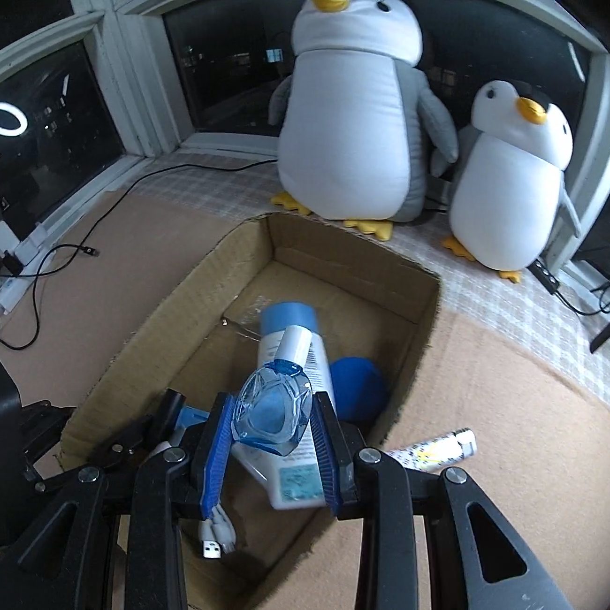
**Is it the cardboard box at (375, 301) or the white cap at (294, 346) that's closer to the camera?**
white cap

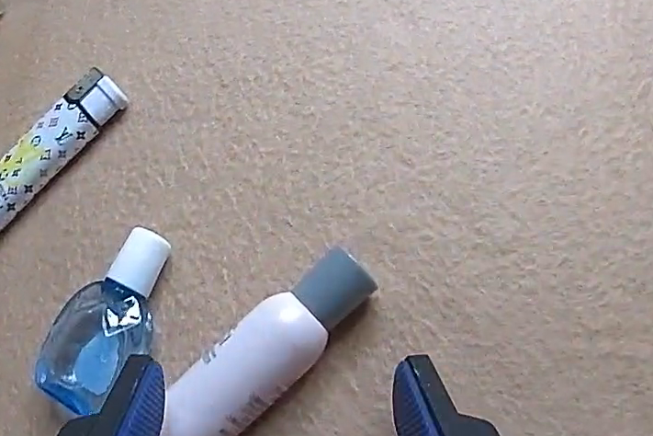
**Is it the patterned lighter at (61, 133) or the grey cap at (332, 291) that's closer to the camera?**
grey cap

